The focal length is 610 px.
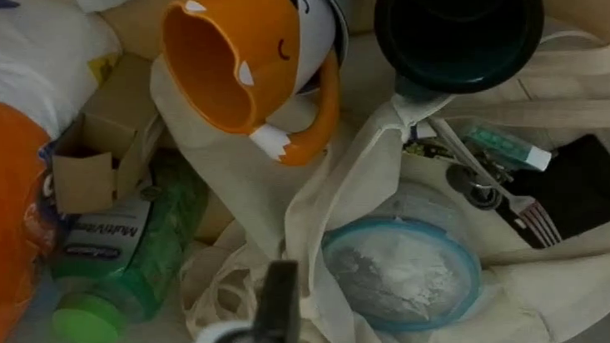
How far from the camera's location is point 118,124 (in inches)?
19.65

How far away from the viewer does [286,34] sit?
14.37 inches

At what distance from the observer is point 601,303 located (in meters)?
0.570

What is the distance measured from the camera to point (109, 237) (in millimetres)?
544

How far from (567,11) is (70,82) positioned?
1.248 ft

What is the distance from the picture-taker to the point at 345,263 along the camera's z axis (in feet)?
1.875

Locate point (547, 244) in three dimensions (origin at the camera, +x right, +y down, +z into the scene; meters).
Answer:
(0.228, 0.068, 0.556)

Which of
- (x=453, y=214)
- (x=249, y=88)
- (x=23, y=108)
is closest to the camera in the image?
(x=249, y=88)

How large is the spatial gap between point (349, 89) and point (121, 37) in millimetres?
204

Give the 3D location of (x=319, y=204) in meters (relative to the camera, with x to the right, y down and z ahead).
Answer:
(0.012, 0.026, 0.476)

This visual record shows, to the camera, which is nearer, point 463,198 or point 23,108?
point 23,108

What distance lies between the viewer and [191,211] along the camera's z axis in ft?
2.042

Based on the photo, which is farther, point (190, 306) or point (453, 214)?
point (190, 306)

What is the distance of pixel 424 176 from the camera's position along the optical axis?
0.581 m

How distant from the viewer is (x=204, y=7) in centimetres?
34.8

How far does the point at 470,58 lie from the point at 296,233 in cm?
20.2

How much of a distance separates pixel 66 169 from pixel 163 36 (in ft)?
0.500

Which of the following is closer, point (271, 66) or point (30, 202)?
point (271, 66)

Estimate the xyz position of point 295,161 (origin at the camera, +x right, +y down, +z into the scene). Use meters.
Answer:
(-0.006, -0.006, 0.385)

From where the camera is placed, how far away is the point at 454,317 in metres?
0.584

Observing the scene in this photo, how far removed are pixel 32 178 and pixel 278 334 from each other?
38.5cm

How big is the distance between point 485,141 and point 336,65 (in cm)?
16.5

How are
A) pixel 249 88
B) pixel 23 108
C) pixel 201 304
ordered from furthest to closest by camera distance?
pixel 201 304 → pixel 23 108 → pixel 249 88
